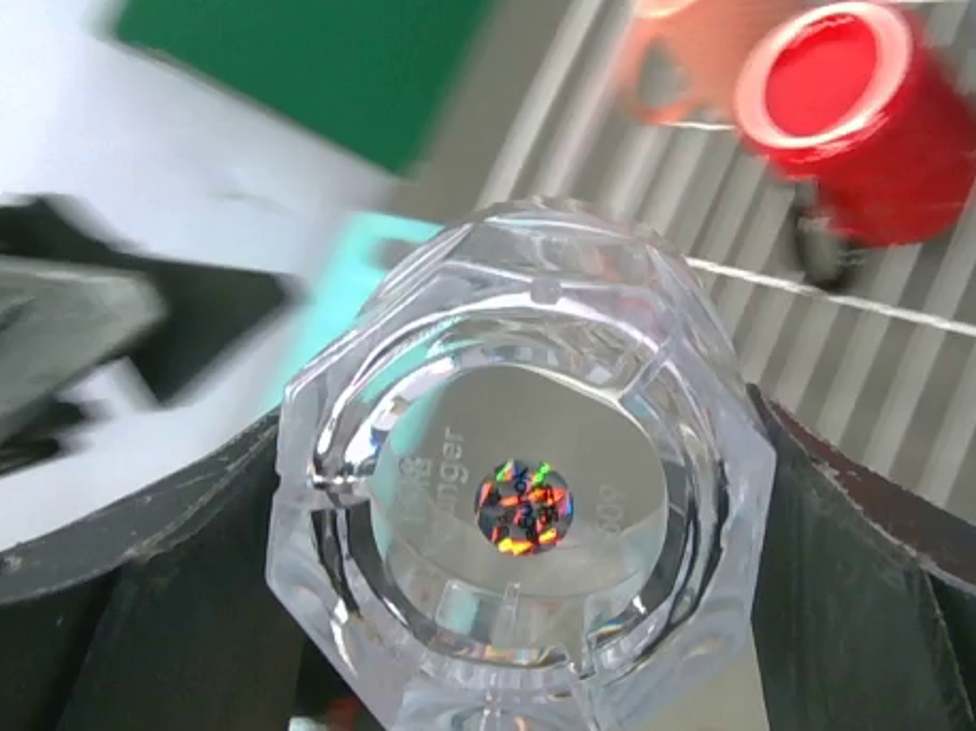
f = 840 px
For the red mug at (x=851, y=107) to end up horizontally centred in the image, which way sideways does it need to move? Return JSON. -> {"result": "left"}
Would a finger opening of 3.1 centimeters be too small for the red mug at (x=851, y=107)? Return JSON. -> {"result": true}
